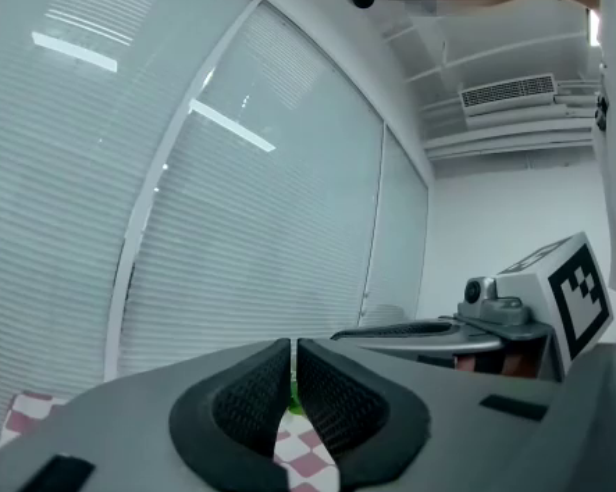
Prompt: Which is nearer in depth, the surface at (366, 59) or the surface at (262, 357)?
Options: the surface at (366, 59) | the surface at (262, 357)
Response: the surface at (262, 357)

Prompt: How far from the camera would you say the surface at (337, 424) is?
Options: 75 mm | 47 mm
Response: 75 mm

Prompt: How far is it from the surface at (262, 357) over to the surface at (366, 59)?
Options: 3164 mm | 5083 mm | 1970 mm | 1226 mm
Response: 1970 mm

Prompt: how far away is the surface at (395, 193) from the camera in this shot
Options: 449 mm | 1420 mm | 798 mm | 252 mm
Response: 1420 mm

Prompt: What's the depth of the surface at (260, 332) in this frame?
Options: 688 mm | 453 mm | 1046 mm | 1589 mm
Response: 688 mm

Prompt: How far is the surface at (289, 225) from where the picture was taken?
Options: 516 mm | 344 mm | 773 mm
Response: 773 mm

